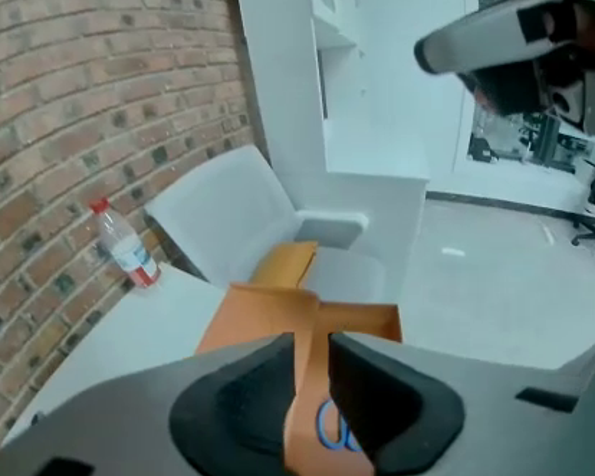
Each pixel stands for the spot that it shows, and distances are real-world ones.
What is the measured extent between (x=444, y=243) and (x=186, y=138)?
1.705 m

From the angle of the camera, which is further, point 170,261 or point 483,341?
point 483,341

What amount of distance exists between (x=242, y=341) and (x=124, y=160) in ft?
1.613

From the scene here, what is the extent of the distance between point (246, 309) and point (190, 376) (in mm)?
240

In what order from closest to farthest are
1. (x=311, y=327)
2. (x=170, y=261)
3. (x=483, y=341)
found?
(x=311, y=327) → (x=170, y=261) → (x=483, y=341)

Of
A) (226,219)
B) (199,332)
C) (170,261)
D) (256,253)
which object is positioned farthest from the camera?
(256,253)

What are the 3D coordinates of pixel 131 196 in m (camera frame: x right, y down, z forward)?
(-0.410, -0.099, 0.461)

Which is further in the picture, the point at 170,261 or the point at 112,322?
the point at 170,261

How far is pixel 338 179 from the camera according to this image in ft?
2.593

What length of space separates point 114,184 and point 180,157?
207mm

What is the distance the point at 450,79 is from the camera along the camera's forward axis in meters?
1.202

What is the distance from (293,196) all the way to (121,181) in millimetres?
642

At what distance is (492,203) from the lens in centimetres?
163.8

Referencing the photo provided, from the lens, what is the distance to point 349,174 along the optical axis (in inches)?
29.96

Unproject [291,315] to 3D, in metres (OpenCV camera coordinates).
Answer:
(-0.009, 0.103, 0.281)

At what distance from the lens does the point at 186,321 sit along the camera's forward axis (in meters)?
0.397

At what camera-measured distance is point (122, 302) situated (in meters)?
0.442

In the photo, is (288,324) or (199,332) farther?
(199,332)

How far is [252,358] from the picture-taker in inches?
3.23

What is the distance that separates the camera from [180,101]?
1.692 ft

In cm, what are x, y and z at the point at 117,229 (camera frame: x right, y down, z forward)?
(-33.8, -1.3, 34.3)

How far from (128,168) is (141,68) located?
256 millimetres

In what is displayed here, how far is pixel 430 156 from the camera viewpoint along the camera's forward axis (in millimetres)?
1633
